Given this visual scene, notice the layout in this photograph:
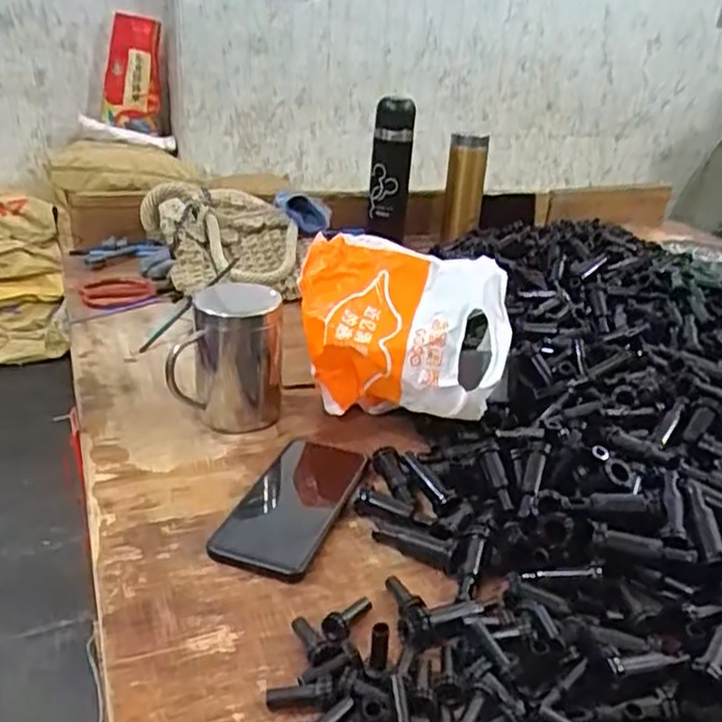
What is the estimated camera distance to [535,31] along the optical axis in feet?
8.456

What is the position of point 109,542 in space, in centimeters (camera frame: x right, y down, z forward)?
(-18.1, 13.0, 51.6)

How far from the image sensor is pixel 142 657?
42.7 centimetres

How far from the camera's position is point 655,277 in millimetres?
887

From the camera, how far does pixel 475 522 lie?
53.2 cm

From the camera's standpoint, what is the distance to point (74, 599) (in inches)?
54.72

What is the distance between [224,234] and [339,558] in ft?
1.907

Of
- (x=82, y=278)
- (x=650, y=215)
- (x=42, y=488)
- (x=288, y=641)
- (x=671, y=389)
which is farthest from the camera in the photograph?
(x=42, y=488)

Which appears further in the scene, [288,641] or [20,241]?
[20,241]

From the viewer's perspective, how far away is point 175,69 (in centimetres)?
245.5

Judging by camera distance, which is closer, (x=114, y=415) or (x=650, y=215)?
(x=114, y=415)

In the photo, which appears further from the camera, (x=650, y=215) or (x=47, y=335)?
(x=47, y=335)

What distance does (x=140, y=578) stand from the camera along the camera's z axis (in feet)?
1.582

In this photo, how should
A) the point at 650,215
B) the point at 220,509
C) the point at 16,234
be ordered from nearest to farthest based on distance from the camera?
1. the point at 220,509
2. the point at 650,215
3. the point at 16,234

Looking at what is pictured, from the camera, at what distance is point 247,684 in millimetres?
416

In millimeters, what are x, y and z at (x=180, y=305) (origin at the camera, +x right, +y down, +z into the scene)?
(-218, -67, 868)

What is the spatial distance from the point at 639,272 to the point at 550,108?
2.069m

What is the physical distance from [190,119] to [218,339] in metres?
2.001

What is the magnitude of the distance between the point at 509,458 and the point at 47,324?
1863 mm

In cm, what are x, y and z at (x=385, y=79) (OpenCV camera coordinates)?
(9.4, -106.6, 271.7)

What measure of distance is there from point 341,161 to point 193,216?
77.66 inches

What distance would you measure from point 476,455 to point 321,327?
0.171 metres

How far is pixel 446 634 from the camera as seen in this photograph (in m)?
0.451
